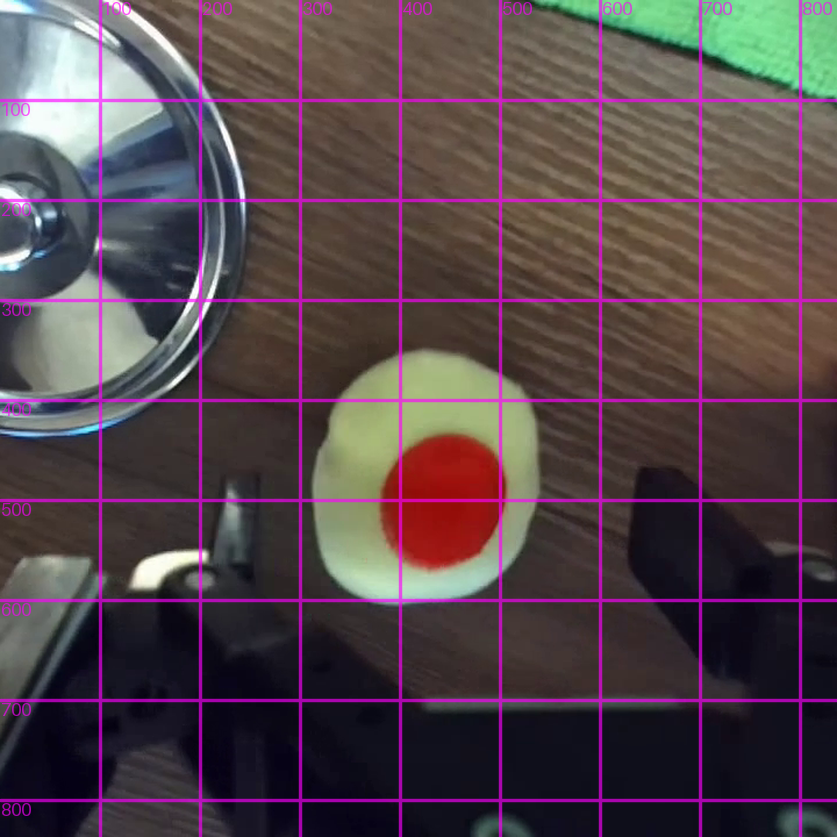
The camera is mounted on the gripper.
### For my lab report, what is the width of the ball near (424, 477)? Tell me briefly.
Just about 4.9 cm.

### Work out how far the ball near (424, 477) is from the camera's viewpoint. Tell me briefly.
17.7 cm.

